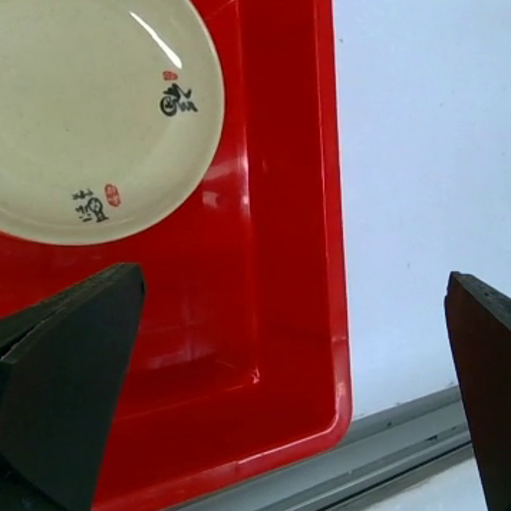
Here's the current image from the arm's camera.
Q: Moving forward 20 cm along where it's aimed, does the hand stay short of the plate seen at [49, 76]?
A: nope
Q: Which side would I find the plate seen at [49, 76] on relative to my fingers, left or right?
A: left
